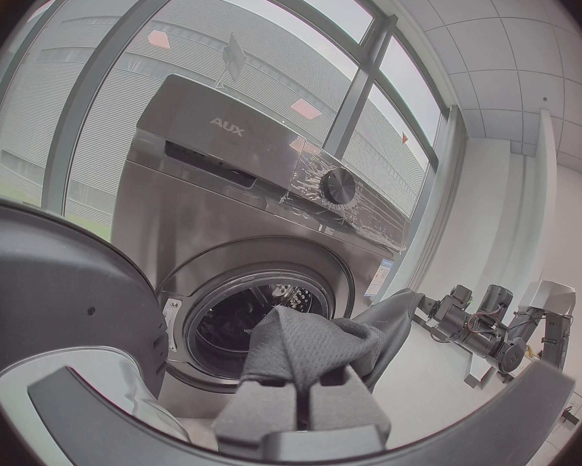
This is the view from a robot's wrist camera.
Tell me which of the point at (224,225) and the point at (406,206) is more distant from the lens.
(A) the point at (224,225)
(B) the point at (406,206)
B
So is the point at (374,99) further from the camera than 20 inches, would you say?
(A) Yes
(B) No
A
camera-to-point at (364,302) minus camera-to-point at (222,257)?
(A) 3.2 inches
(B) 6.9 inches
B
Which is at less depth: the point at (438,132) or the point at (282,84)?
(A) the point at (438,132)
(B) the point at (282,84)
B
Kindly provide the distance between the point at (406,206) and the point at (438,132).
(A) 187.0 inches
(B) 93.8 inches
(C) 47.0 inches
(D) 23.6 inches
C
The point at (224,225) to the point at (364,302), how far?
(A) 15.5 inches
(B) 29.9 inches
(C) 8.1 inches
A
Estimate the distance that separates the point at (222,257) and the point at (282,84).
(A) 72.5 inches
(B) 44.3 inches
B
